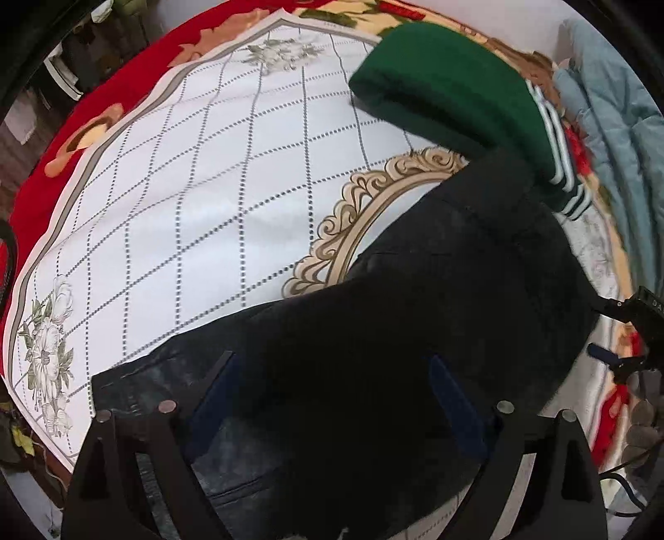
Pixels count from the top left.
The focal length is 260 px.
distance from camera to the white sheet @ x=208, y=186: 18.0 cm
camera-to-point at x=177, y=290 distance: 16.1 cm
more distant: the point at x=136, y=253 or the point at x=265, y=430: The point at x=136, y=253
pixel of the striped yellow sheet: Not in view
